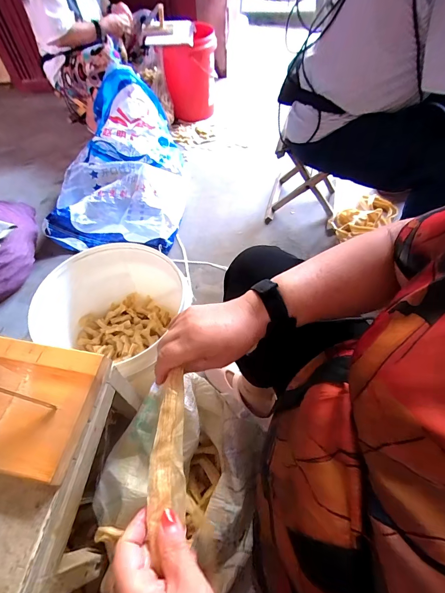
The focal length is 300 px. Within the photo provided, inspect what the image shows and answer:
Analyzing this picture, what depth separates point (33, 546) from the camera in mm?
293

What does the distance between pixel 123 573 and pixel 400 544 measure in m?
0.194

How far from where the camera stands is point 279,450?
0.346 meters

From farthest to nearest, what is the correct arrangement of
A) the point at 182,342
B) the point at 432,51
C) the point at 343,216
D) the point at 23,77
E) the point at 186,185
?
the point at 23,77 → the point at 186,185 → the point at 343,216 → the point at 432,51 → the point at 182,342

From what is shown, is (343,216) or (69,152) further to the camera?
(69,152)

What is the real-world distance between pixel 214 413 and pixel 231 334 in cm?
25.2

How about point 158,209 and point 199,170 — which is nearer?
point 158,209

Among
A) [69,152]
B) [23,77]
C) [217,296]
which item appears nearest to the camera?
[217,296]

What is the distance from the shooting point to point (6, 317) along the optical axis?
3.279ft

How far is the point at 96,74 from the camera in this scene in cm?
130.2

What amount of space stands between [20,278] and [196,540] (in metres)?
0.971

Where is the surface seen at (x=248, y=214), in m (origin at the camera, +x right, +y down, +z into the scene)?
(0.108, -0.340, 1.247)

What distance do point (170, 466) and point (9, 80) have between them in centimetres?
262.1

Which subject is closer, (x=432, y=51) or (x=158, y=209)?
(x=432, y=51)

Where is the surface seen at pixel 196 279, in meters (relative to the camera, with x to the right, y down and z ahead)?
(-0.090, -0.057, 1.039)

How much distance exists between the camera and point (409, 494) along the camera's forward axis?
0.591ft

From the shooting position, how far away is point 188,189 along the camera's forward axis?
4.245 feet

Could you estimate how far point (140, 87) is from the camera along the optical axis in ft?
4.021

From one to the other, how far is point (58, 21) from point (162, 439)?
5.736 feet

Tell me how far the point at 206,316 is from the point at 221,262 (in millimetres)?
824

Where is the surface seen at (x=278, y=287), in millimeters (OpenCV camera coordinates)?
(63, -10, 340)

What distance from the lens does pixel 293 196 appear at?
1.151 metres

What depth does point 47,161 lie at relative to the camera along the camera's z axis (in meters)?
1.490
